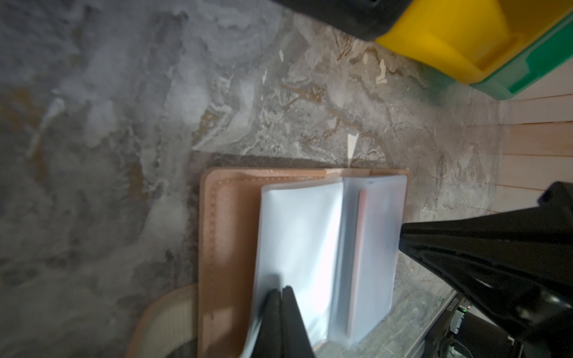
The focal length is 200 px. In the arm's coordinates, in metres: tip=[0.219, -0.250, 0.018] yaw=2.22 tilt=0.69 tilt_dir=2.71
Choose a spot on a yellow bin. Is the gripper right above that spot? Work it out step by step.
Yellow bin: pixel (464, 36)
Spot straight below the gripper: (274, 289)
Gap right in the image ≈ 0.077 m
Gap up in the image ≈ 0.112 m
Image right, in the arm's axes = (cos(yaw), sin(yaw)) = (cos(2.22), sin(2.22)) = (-0.605, 0.797)
Image up, in the arm's axes = (-sin(yaw), cos(yaw)) = (-0.797, -0.605)
Move = gap right × image right + gap up × image up = 0.077 × (-0.605, 0.797) + 0.112 × (-0.797, -0.605) = (-0.136, -0.006) m
Goal = tip + move = (0.219, -0.250) + (-0.136, -0.006) = (0.083, -0.256) m
Length of the move = √((-0.136)² + (-0.006)²) = 0.136 m
Lined up (within 0.02 m)? 0.136 ≥ 0.02, so no
